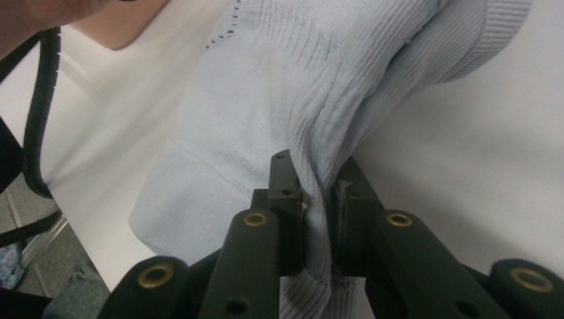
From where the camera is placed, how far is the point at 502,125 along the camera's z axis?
14.1cm

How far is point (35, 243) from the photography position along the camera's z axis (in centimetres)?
114.4

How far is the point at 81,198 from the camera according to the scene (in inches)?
9.32

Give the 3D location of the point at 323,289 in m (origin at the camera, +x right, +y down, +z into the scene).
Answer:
(0.012, 0.038, 0.084)

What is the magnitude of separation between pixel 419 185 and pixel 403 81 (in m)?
0.074

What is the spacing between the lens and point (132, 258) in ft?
0.635

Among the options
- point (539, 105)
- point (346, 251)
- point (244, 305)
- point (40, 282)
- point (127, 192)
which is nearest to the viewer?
point (244, 305)

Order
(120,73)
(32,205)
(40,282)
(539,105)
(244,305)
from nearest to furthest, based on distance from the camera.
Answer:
(244,305), (539,105), (120,73), (40,282), (32,205)

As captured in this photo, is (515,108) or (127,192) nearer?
(515,108)

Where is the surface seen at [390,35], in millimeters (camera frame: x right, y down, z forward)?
(30, -34, 79)

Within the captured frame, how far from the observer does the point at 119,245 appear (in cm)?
20.3

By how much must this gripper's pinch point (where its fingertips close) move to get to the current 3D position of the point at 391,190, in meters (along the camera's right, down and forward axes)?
(0.048, 0.010, 0.036)

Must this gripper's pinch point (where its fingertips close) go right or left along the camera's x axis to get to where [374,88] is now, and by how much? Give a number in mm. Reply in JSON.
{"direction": "right", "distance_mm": 19}

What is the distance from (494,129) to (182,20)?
0.274 meters

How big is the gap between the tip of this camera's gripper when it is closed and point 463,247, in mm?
80

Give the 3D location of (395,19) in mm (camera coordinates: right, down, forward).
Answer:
(31, -38, 78)

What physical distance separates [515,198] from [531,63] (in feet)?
0.242

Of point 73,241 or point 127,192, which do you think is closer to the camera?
point 127,192

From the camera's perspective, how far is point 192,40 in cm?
26.4

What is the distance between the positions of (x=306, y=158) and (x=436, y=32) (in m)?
0.053

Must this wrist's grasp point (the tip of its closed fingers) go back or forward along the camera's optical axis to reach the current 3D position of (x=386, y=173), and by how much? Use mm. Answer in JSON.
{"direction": "forward", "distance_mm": 40}

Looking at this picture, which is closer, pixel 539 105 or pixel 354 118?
pixel 354 118

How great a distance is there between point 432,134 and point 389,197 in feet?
0.134

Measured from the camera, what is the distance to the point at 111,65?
298mm

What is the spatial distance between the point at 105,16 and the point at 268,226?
0.298 meters

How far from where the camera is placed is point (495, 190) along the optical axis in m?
0.131

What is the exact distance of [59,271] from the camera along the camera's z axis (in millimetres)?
1045
